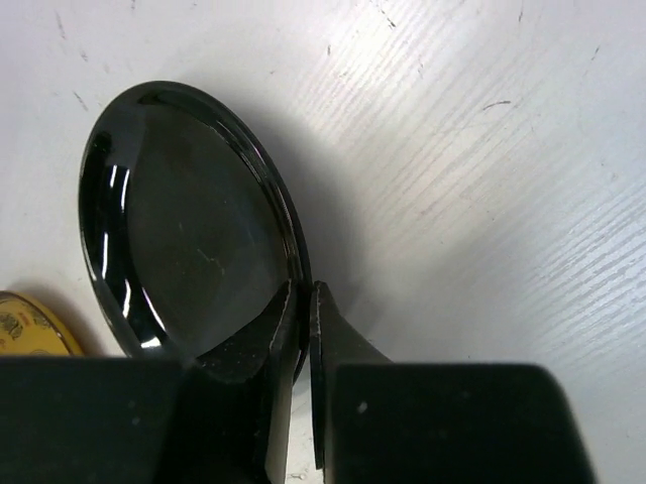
### distance from camera to point (584,227)? Answer in a sentence.
It's about 4.8 inches away.

### At what distance from the camera does point (236,448) appear? Tell me briefly.
Approximately 2.4 inches.

### Report the depth value at point (60,316). Answer in a sentence.
It's 10.1 inches away.

